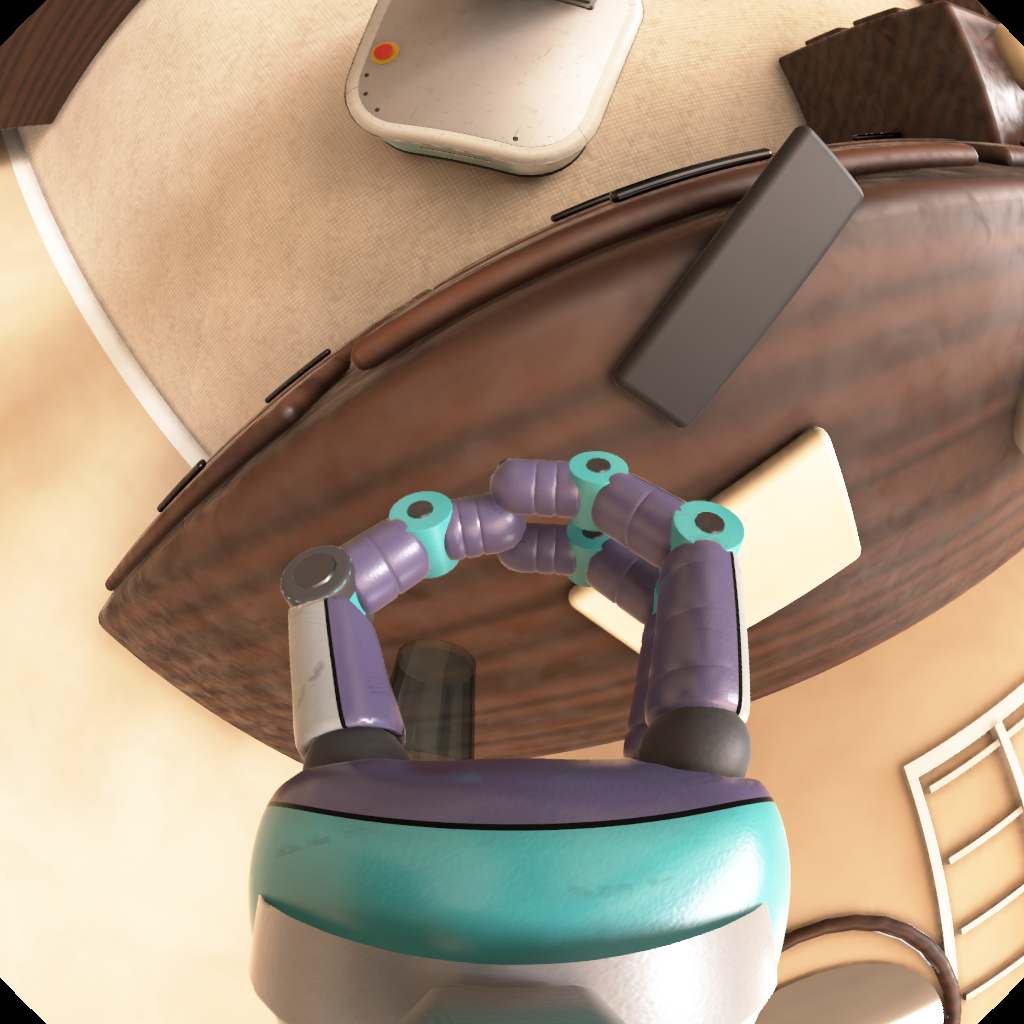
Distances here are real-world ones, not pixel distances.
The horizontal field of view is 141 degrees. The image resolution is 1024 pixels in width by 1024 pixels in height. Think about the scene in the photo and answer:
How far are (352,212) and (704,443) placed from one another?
0.934m

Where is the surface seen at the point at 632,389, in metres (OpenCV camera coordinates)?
(0.056, -0.057, 0.184)

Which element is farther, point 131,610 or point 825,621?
point 131,610

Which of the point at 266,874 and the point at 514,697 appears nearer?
the point at 266,874

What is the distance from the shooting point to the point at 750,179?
0.156 m

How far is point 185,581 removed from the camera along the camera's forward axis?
30.4 cm

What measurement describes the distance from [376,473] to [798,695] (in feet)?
4.094

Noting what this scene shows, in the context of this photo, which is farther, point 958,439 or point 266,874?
point 958,439

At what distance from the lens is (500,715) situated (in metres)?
0.421

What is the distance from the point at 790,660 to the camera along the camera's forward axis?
364 mm

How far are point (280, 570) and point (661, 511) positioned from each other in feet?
0.972

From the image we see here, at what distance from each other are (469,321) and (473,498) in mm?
137

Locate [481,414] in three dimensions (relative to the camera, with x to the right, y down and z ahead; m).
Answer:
(-0.015, -0.049, 0.206)

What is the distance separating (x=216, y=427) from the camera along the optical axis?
1055mm

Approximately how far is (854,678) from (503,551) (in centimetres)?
130.4

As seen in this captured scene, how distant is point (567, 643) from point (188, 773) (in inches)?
42.52

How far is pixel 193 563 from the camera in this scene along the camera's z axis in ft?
0.943

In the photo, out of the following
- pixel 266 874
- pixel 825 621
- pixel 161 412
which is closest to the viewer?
pixel 266 874

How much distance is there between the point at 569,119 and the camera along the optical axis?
17.38 inches

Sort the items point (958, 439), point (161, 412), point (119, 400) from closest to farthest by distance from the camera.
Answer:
point (958, 439), point (119, 400), point (161, 412)

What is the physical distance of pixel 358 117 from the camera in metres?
0.430

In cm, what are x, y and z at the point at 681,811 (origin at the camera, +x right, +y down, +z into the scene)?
(1.7, 3.0, 3.2)

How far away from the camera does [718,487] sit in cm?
23.0
